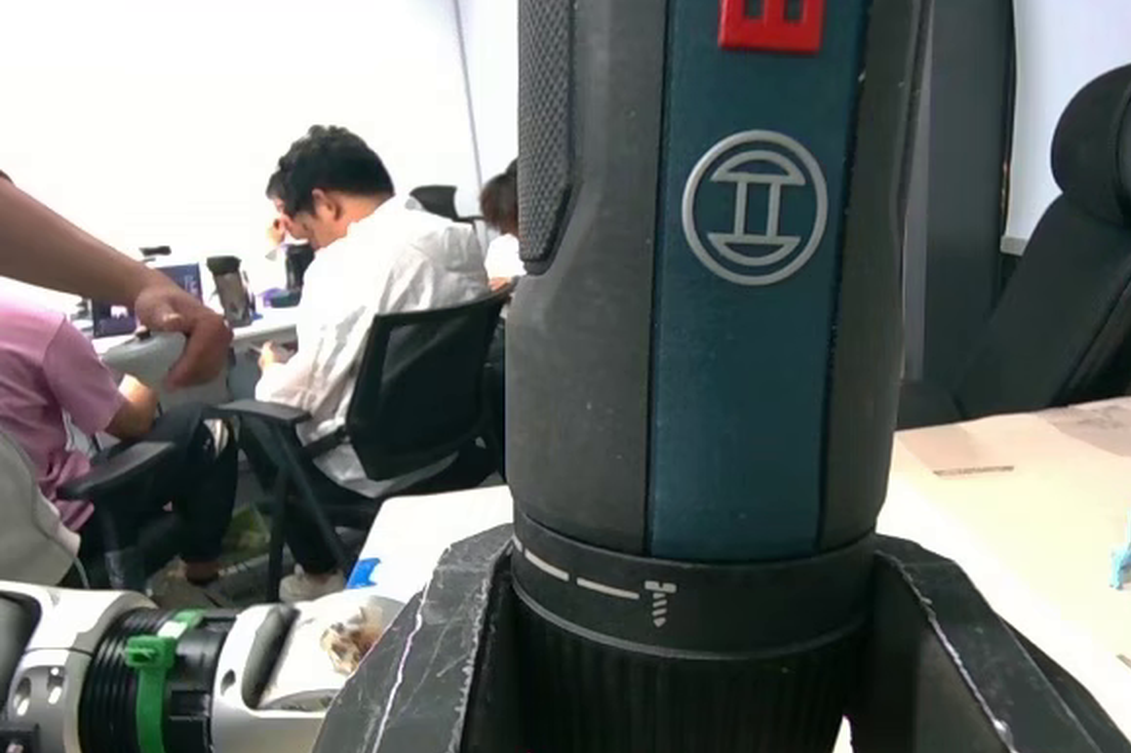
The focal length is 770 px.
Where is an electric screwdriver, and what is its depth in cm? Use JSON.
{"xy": [704, 326], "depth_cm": 6.4}
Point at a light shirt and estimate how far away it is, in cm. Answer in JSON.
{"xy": [400, 260], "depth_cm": 151.7}
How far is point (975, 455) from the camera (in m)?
0.604
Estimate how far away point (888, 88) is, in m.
0.063
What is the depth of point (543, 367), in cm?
7.0
